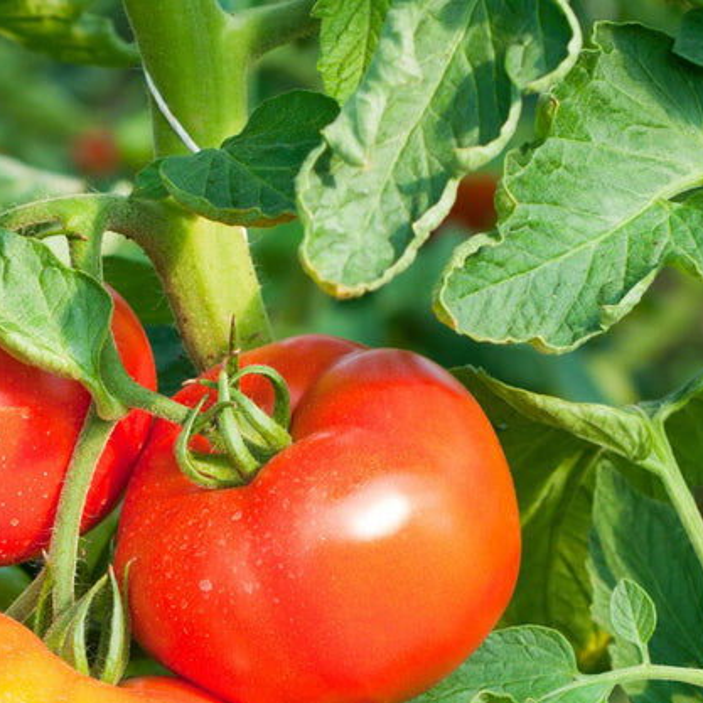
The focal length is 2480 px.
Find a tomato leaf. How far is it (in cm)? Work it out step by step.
Pixel: (601, 201)
Edge pixels: (499, 339), (695, 66)
Size in pixels = sqrt((695 - 499)^2 + (339 - 66)^2) = 336 px
Physical size ≈ 6.1 cm
Distance = focal length * physical size / size in pixels = 2480 * 6.1 / 336 = 45.0 cm
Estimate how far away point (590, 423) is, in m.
0.49
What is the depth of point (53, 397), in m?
0.46
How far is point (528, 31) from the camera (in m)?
0.43
